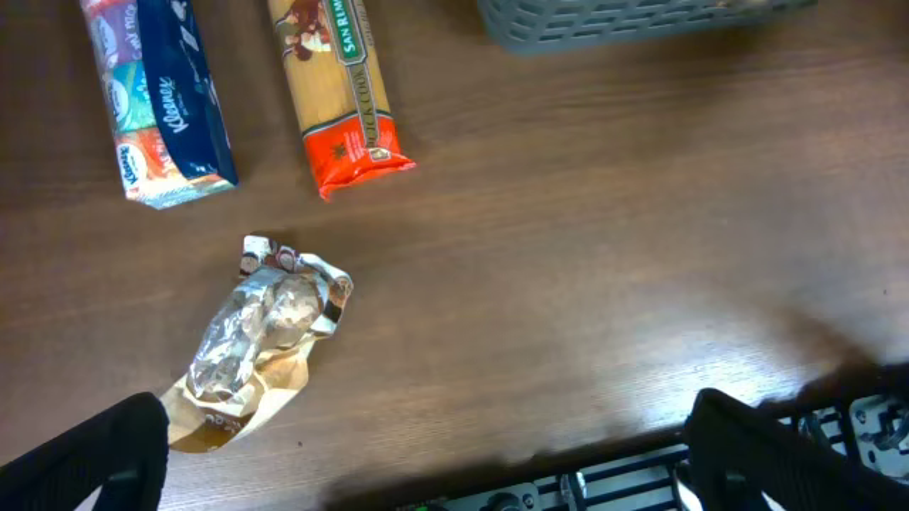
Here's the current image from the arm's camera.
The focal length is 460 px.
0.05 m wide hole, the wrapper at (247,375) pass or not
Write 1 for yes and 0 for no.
0

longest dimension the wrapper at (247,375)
0.180 m

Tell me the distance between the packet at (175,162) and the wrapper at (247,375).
0.176 m

